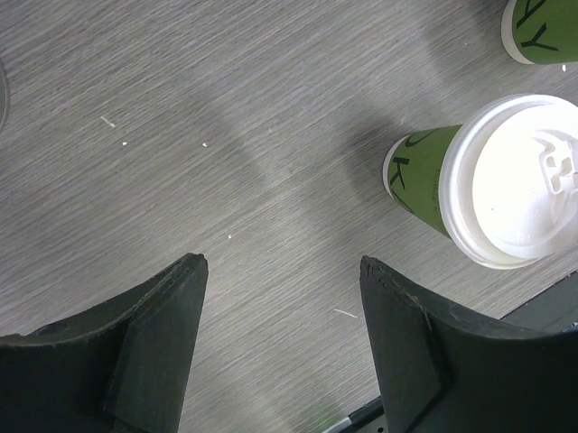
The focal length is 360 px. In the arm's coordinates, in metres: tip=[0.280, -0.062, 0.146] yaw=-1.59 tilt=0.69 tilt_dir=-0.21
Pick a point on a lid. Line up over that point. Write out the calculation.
Lid: pixel (525, 188)
Going straight down, the gripper lands at: (256, 207)
Offset right in the image ≈ 0.125 m
Offset up in the image ≈ 0.027 m
Image right, in the arm's axes = (cos(yaw), sin(yaw)) = (cos(-1.59), sin(-1.59)) = (-0.019, -1.000)
Image up, in the arm's axes = (-sin(yaw), cos(yaw)) = (1.000, -0.019)
Move = offset right × image right + offset up × image up = 0.125 × (-0.019, -1.000) + 0.027 × (1.000, -0.019) = (0.025, -0.126) m
New position = tip + move = (0.280, -0.062) + (0.025, -0.126) = (0.305, -0.188) m
Length of the move = √(0.025² + (-0.126)²) = 0.128 m
Lined up already (within 0.02 m)? 0.128 ≥ 0.02, so no
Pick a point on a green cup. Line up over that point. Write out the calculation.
Green cup: pixel (538, 27)
Going straight down, the gripper lands at: (256, 207)
Offset right in the image ≈ 0.195 m
Offset up in the image ≈ 0.130 m
Image right, in the arm's axes = (cos(yaw), sin(yaw)) = (cos(-1.59), sin(-1.59)) = (-0.019, -1.000)
Image up, in the arm's axes = (-sin(yaw), cos(yaw)) = (1.000, -0.019)
Move = offset right × image right + offset up × image up = 0.195 × (-0.019, -1.000) + 0.130 × (1.000, -0.019) = (0.126, -0.197) m
New position = tip + move = (0.280, -0.062) + (0.126, -0.197) = (0.406, -0.259) m
Length of the move = √(0.126² + (-0.197)²) = 0.234 m
Lined up already (within 0.02 m)? 0.234 ≥ 0.02, so no
